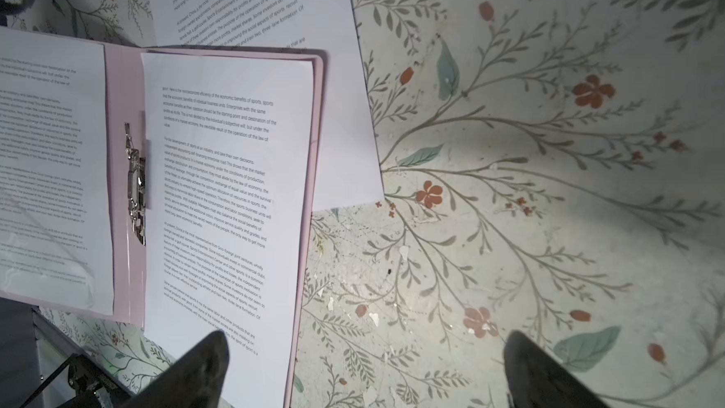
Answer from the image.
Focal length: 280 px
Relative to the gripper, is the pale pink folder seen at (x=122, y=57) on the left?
Yes
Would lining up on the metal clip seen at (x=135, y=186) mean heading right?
No
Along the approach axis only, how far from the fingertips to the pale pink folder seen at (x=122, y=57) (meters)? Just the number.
0.260
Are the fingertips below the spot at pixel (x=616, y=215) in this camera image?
Yes
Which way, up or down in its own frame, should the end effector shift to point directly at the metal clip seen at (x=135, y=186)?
down
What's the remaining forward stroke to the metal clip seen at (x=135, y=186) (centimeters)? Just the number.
21.7
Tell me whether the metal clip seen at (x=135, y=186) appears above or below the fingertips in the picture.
Above
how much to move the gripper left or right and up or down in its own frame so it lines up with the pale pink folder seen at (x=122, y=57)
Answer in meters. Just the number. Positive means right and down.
[-0.255, -0.073]
